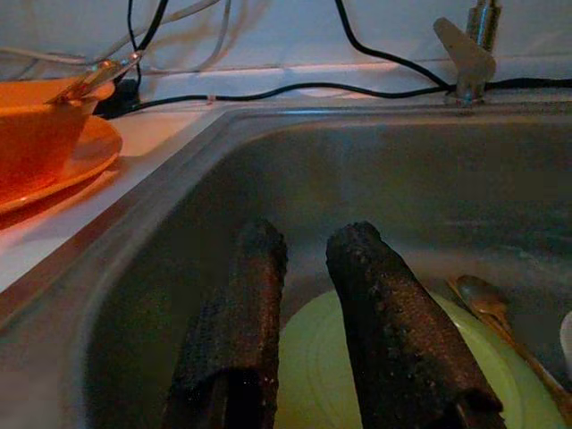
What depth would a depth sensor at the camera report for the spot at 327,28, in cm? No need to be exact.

The camera is 41 cm from the spot at 327,28.

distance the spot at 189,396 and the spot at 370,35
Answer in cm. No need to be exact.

That's roughly 43 cm.

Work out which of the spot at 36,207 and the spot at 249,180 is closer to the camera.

Closer: the spot at 36,207

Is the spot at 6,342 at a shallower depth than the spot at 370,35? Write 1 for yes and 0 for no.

1

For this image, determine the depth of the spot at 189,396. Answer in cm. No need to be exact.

Maybe 6 cm.

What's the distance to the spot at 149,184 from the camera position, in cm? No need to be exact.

25 cm.

